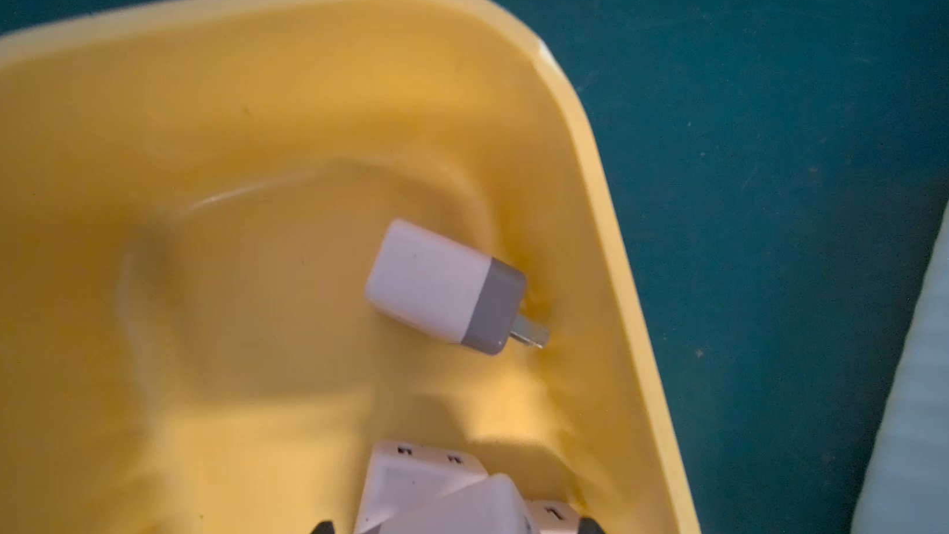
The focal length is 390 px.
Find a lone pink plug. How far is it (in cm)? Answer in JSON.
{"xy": [443, 285], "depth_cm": 12.2}
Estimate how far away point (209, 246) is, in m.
0.14
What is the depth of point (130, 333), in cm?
13.6
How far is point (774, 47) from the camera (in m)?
0.18
